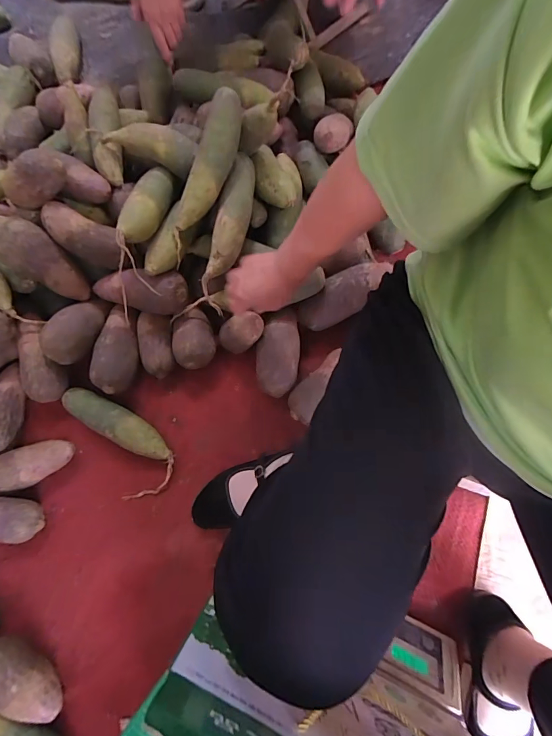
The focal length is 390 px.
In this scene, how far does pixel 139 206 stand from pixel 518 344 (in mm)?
556

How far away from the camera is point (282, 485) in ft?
1.124

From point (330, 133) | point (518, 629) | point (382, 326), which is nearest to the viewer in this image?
point (382, 326)

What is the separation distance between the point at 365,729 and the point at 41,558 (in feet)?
1.815

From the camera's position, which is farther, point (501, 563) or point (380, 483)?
point (501, 563)

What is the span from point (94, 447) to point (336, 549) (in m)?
0.533

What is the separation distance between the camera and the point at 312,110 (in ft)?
2.544

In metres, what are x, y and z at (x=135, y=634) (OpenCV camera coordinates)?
(-0.235, 0.442, 0.615)

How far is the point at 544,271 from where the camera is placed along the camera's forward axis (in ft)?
0.658

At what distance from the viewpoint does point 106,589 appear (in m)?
0.630

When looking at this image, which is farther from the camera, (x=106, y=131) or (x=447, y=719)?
(x=106, y=131)

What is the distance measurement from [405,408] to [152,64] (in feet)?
2.823

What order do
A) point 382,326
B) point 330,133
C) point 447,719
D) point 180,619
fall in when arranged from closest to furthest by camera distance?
point 382,326
point 447,719
point 180,619
point 330,133

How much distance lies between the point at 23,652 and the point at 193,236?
0.707 metres

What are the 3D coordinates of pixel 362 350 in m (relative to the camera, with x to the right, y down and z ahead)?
(0.083, -0.016, 0.385)

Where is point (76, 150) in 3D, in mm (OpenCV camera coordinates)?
(-350, -376, 678)

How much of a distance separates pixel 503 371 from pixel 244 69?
32.88 inches

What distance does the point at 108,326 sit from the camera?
0.681 meters

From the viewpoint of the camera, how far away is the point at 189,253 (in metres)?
0.696

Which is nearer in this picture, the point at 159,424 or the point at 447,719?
the point at 447,719

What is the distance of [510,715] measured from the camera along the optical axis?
1.706ft

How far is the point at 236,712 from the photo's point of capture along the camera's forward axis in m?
0.263

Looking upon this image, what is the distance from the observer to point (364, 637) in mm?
251
